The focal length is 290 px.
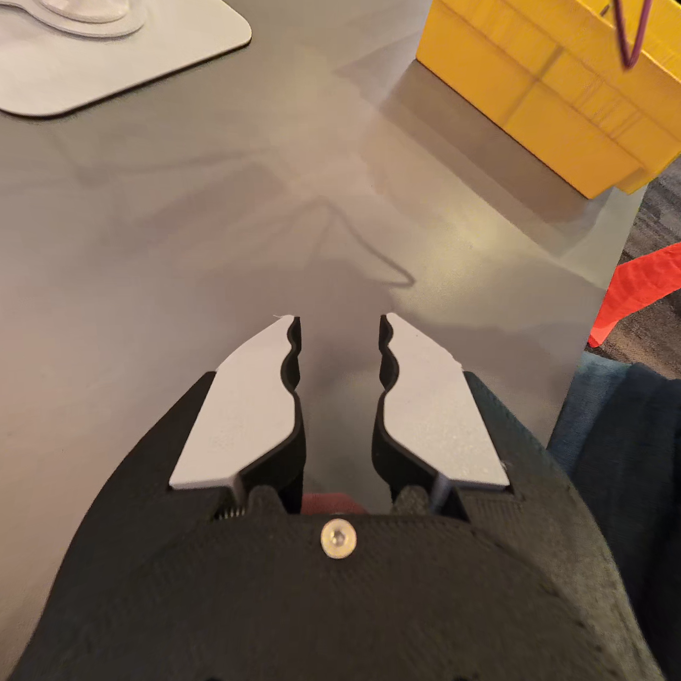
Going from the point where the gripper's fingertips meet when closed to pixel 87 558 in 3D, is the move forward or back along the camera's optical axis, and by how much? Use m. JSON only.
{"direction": "back", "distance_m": 0.093}

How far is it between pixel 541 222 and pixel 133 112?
37.3 centimetres

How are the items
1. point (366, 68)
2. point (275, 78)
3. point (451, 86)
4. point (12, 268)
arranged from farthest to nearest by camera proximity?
point (451, 86)
point (366, 68)
point (275, 78)
point (12, 268)

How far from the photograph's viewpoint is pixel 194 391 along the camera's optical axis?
0.084 meters

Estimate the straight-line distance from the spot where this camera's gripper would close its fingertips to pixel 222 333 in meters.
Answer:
0.079

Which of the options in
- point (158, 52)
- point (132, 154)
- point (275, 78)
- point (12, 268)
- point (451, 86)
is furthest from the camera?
point (451, 86)

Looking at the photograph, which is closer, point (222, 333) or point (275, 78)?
point (222, 333)

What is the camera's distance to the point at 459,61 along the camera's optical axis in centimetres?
31.6

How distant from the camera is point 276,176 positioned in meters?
0.227

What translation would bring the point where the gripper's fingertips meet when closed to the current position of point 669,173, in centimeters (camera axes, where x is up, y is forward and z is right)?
(120.7, 193.7, 239.5)

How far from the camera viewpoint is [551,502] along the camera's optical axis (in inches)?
2.27

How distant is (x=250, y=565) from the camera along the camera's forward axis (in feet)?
0.151

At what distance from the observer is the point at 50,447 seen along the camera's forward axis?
5.35 inches

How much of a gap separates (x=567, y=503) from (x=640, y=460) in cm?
23.9

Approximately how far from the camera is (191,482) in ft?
0.202

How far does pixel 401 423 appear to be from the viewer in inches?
2.93

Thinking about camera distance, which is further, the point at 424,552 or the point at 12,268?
the point at 12,268

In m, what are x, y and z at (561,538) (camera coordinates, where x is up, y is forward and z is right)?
(-0.036, 0.052, 0.041)

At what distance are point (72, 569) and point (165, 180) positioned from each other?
0.227 meters

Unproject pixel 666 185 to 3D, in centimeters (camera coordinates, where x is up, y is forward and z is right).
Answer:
(108.8, 200.8, 229.5)

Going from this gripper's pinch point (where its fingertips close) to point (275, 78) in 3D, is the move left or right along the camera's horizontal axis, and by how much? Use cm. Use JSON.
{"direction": "left", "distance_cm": 6.0}

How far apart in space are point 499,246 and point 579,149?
166 millimetres

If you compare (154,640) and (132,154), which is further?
(132,154)

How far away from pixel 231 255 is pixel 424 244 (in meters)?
0.154

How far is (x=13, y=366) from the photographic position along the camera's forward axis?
14.3 centimetres

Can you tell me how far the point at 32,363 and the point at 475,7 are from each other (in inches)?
18.22

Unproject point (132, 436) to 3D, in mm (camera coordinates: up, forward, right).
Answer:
(-49, 145, -106)
